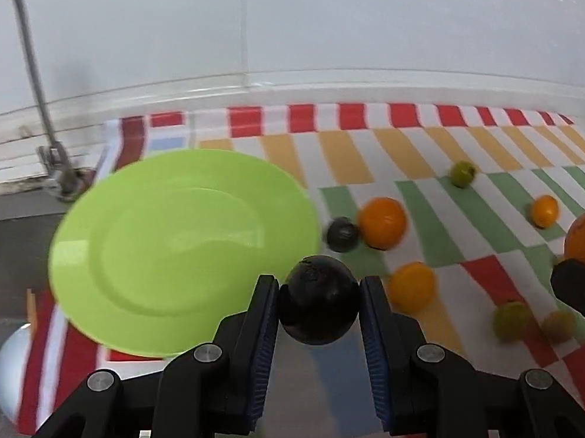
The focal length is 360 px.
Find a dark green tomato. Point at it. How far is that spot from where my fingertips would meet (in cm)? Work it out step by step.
Where the fingertips would meet: pixel (317, 288), depth ≈ 13.1 cm
Dark green tomato: pixel (317, 305), depth ≈ 10.7 cm
Ahead = object depth - fingertip depth = 10.7 - 13.1 = -2.4 cm
Right of the fingertips ≈ 0.0 cm
Down from the fingertips ≈ -0.1 cm
Distance = √(ahead² + right² + down²) = √((-2.4)² + 0.0² + (-0.1)²) = 2.4 cm
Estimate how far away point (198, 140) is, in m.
0.40
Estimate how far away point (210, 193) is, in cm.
31.9
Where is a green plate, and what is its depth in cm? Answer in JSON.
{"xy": [163, 250], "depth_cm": 26.4}
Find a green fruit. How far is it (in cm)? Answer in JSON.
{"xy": [514, 318], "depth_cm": 21.0}
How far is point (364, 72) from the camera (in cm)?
45.3
